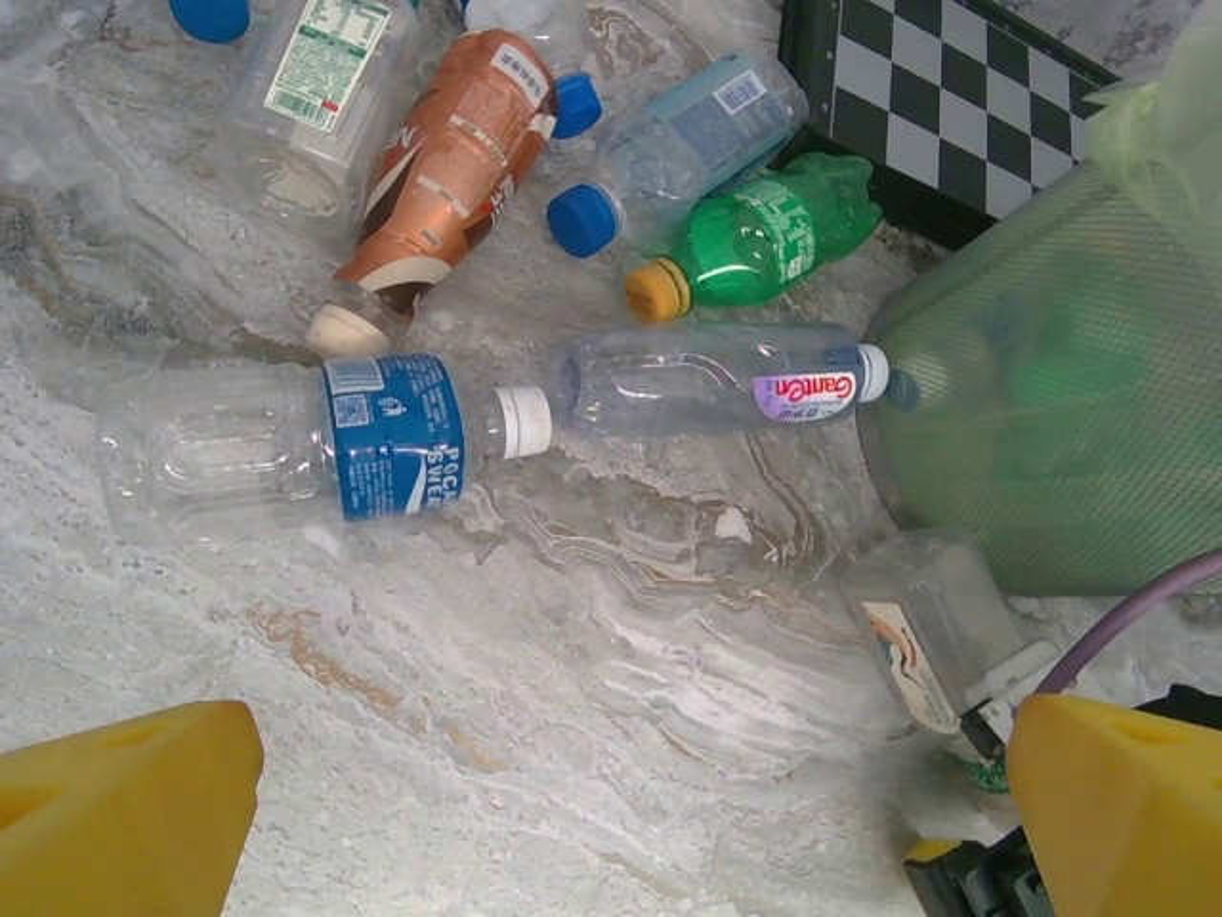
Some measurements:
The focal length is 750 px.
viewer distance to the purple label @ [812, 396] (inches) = 14.6
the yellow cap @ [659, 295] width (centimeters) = 3.1
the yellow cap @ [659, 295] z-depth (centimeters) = 35.8
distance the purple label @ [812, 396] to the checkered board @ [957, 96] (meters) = 0.268
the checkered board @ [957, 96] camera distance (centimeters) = 48.6
